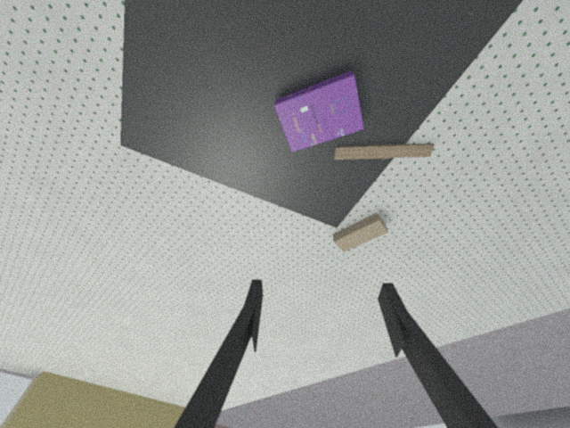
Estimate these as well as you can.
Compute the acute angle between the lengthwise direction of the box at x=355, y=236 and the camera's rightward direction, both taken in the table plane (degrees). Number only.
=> 39
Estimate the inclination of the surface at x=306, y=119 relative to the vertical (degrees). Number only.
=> 90
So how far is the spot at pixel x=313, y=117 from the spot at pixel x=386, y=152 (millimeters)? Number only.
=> 100
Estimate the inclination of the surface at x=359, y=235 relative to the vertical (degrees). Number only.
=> 89
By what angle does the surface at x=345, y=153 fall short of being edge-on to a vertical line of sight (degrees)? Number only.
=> 90
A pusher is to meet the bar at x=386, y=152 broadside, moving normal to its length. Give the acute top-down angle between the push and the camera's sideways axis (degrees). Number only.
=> 84
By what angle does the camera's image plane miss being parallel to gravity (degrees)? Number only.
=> 50
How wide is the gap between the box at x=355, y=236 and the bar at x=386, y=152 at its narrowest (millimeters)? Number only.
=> 86
